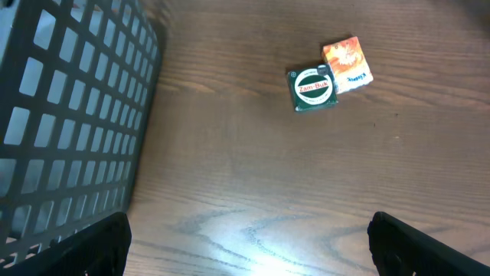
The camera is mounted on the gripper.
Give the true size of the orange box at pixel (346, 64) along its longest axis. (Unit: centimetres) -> Best guess, 7.4 centimetres.
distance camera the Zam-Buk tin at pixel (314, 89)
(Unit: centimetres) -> The Zam-Buk tin at pixel (314, 89) sits about 37.4 centimetres away.
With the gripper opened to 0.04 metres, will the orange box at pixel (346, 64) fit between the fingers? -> Nope.
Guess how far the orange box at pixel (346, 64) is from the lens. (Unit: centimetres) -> Somewhere near 37.1 centimetres.
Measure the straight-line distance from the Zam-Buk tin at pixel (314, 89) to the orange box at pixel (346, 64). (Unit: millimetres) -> Close to 60 millimetres.
